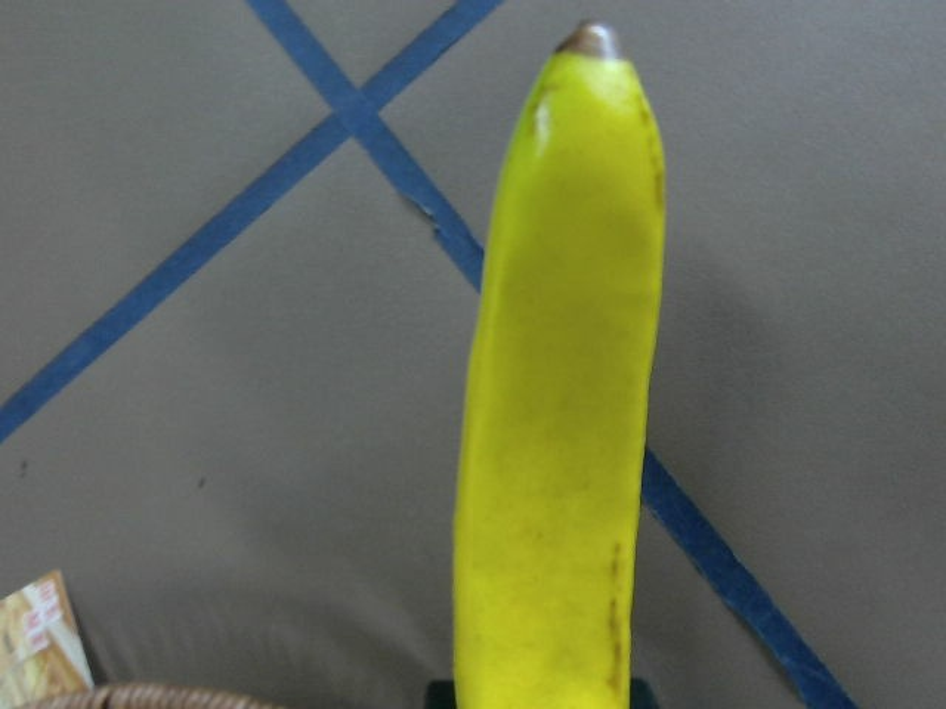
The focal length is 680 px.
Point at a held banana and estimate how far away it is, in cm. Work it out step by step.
Position in the image: (562, 414)
Edges: (471, 362), (649, 376)
Size in the image = sqrt((649 - 471)**2 + (376 - 362)**2) = 179 px
Real size ~ 3.4 cm
Distance from the camera = focal length * real size / size in the image = 680 * 3.4 / 179 = 12.9 cm
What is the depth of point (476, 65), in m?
0.210
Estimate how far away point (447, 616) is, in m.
0.199
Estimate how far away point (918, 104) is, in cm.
18.5
